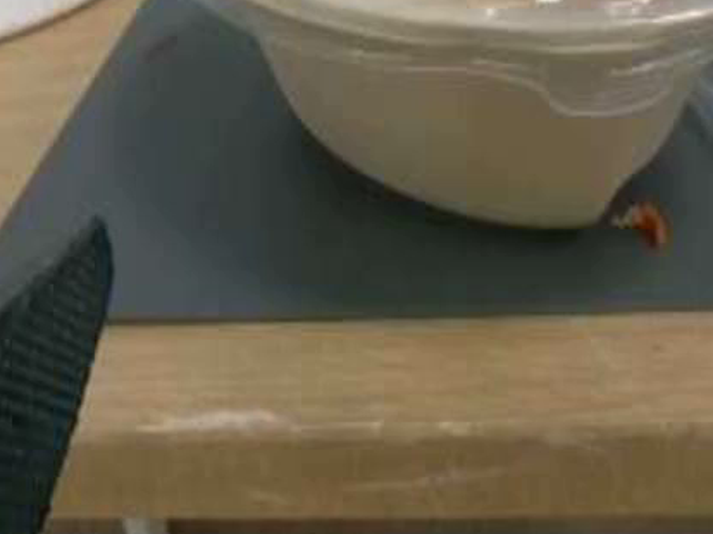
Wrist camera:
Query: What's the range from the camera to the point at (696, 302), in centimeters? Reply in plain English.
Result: The z-distance from the camera to the point at (696, 302) is 22.2 cm.
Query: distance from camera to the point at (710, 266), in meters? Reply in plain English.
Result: The range from the camera to the point at (710, 266) is 0.231 m.
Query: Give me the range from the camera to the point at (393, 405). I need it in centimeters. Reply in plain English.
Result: The point at (393, 405) appears at a camera distance of 21.5 cm.
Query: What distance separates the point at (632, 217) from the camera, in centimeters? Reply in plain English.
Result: The depth of the point at (632, 217) is 24.4 cm.
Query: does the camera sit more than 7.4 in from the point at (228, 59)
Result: Yes
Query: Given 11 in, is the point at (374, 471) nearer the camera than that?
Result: Yes
